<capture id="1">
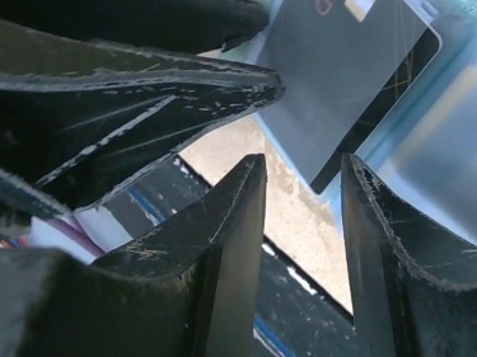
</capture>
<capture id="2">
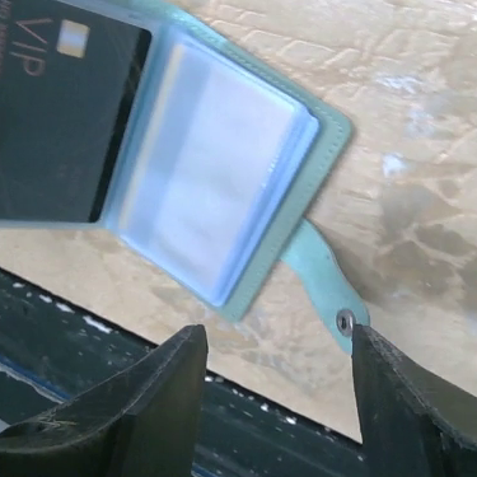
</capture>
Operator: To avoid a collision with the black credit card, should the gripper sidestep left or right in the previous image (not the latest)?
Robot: left
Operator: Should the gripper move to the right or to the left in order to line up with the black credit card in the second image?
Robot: left
